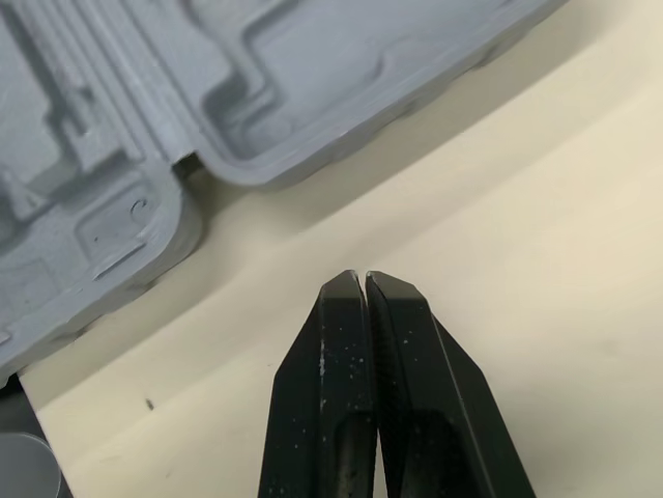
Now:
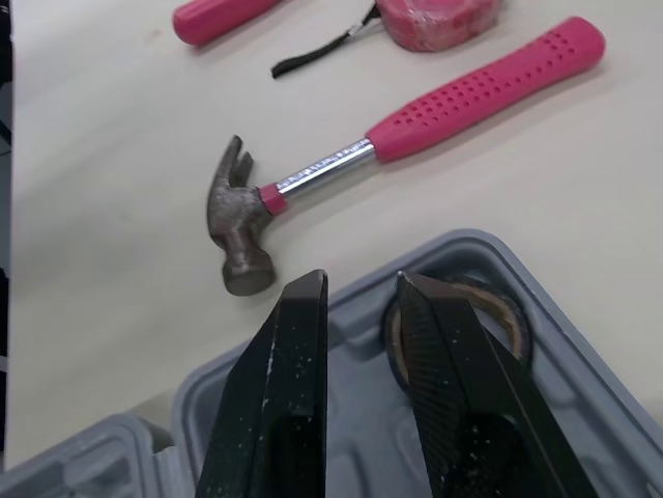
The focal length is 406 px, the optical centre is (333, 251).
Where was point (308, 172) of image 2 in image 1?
out of view
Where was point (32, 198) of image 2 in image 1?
out of view
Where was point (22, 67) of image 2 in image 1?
out of view
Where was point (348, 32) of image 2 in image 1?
out of view
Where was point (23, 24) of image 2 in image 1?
out of view
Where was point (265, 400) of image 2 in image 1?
on the gripper
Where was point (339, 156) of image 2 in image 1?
out of view
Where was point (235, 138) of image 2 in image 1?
out of view
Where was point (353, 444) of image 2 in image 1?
out of view
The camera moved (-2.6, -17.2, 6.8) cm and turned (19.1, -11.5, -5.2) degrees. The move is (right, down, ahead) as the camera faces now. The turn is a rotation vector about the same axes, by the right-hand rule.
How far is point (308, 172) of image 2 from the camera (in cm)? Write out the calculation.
Same point in image 1: out of view, so can't triangulate
Depth by eye ~ 17.1 cm
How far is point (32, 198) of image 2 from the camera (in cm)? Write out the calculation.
Same point in image 1: out of view, so can't triangulate
Depth by eye ~ 24.1 cm
